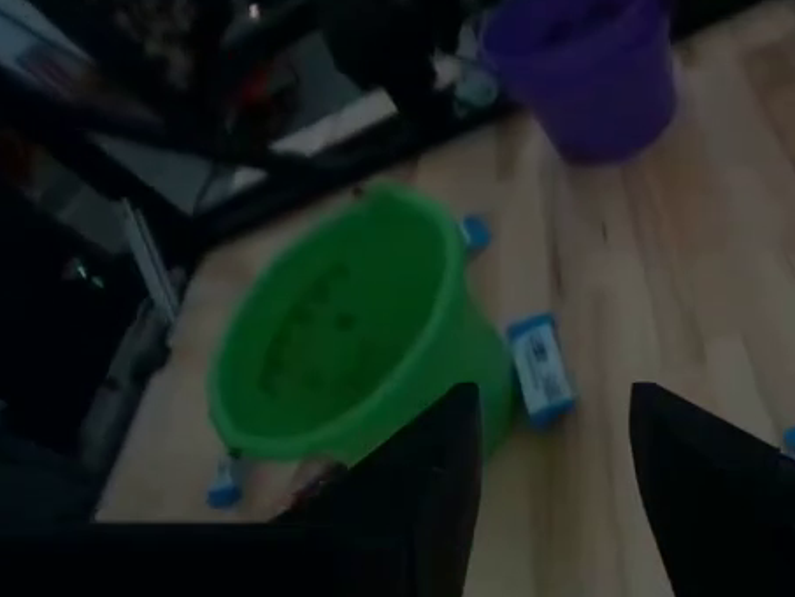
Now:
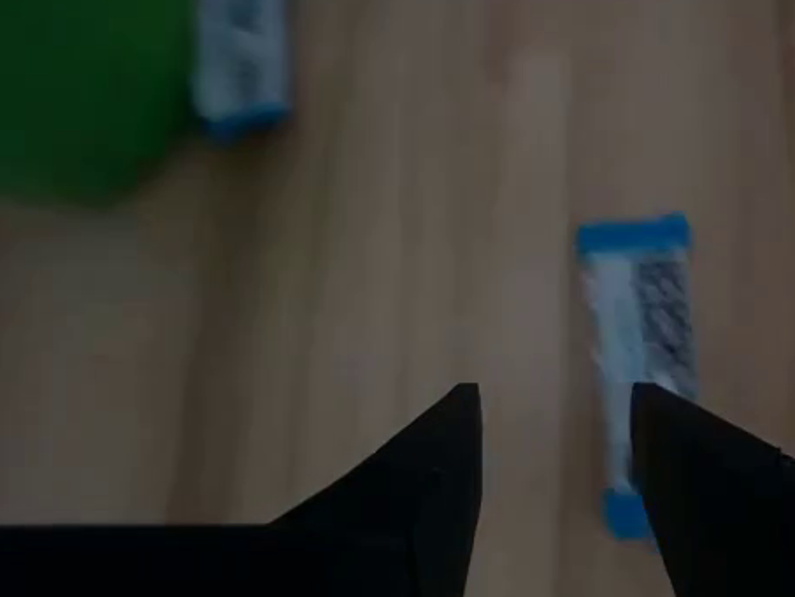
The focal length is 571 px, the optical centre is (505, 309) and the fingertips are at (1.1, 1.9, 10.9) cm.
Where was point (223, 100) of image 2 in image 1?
[538, 400]
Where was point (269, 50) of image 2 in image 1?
[555, 369]
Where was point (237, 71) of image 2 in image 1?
[542, 383]
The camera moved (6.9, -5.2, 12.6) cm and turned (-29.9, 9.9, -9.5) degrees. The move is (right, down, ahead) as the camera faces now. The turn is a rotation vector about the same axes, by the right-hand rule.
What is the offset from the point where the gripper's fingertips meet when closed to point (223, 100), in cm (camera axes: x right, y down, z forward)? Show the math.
In image 1: (538, 400)
Lens distortion: small
Corrected for the turn = (538, 400) rotated by (29.9, -9.9, 9.5) degrees = (446, 88)
Disparity in x = 446 - 223 = 223 px
Pixels from centre = 446 - 505 = -59 px
Depth = (focal length · move right - pixels from centre · move ahead) / disparity = (571 · 6.9 - (-59) · 12.6) / 223 = (3939.9 - (-743.4)) / 223 = 4683.3 / 223 = 21.0 cm
Right of the camera ≈ -10.5 cm
Down from the camera ≈ -7.8 cm
Offset = (right, down, depth) - fingertips = (-10.5, -7.8, 21.0) - (1.1, 1.9, 10.9) = (-11.6, -9.7, 10.1) cm
Between the fingers? no
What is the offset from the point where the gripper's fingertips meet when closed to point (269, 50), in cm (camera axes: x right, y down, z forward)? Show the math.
In image 1: (555, 369)
Lens distortion: small
Corrected for the turn = (555, 369) rotated by (29.9, -9.9, 9.5) degrees = (469, 56)
Disparity in x = 469 - 269 = 200 px
Pixels from centre = 469 - 505 = -36 px
Depth = (focal length · move right - pixels from centre · move ahead) / disparity = (571 · 6.9 - (-36) · 12.6) / 200 = (3939.9 - (-453.6)) / 200 = 4393.5 / 200 = 22.0 cm
Right of the camera ≈ -9.2 cm
Down from the camera ≈ -10.1 cm
Offset = (right, down, depth) - fingertips = (-9.2, -10.1, 22.0) - (1.1, 1.9, 10.9) = (-10.3, -12.0, 11.1) cm
Between the fingers? no
